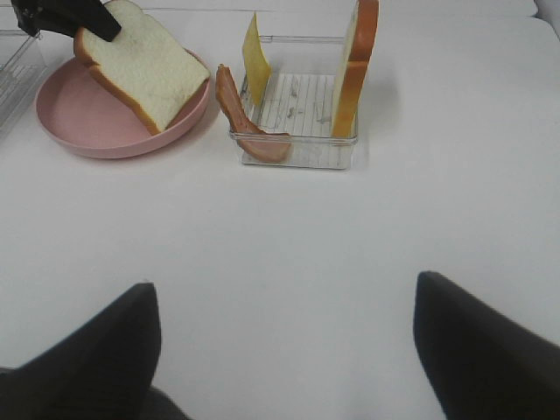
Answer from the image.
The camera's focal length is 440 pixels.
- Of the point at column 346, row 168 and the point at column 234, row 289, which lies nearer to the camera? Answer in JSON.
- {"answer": "point at column 234, row 289"}
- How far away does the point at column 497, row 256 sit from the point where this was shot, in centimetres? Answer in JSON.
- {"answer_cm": 39.7}
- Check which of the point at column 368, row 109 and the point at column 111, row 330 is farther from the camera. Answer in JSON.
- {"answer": "point at column 368, row 109"}
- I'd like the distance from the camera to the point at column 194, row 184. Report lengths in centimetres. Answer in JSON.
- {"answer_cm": 46.9}
